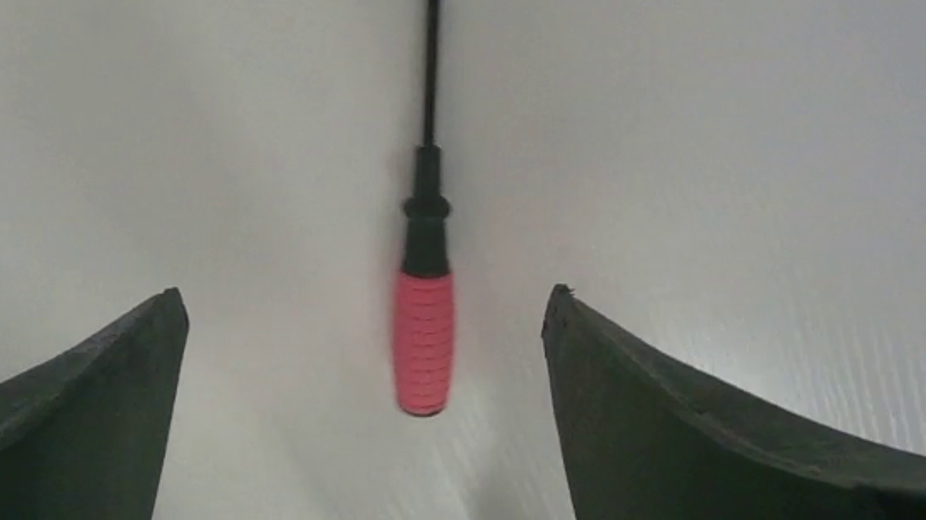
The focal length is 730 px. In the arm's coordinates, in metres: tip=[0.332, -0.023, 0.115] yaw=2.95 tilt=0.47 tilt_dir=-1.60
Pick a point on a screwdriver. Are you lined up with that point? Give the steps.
Screwdriver: at (422, 345)
Where the gripper would land: (390, 148)
Gap right in the picture ~ 0.013 m
Gap up in the picture ~ -0.068 m
Picture right, in the arm's axes = (cos(yaw), sin(yaw)) = (cos(2.95), sin(2.95)) = (-0.982, 0.190)
Picture up, in the arm's axes = (-sin(yaw), cos(yaw)) = (-0.190, -0.982)
Move = gap right * picture right + gap up * picture up = 0.013 * (-0.982, 0.190) + (-0.068) * (-0.190, -0.982) = (0.000, 0.069) m
Goal = tip + move = (0.332, -0.023) + (0.000, 0.069) = (0.332, 0.046) m
Distance to move = sqrt(0.000**2 + 0.069**2) = 0.069 m
Lined up (within 0.02 m)? 0.069 >= 0.02, so no
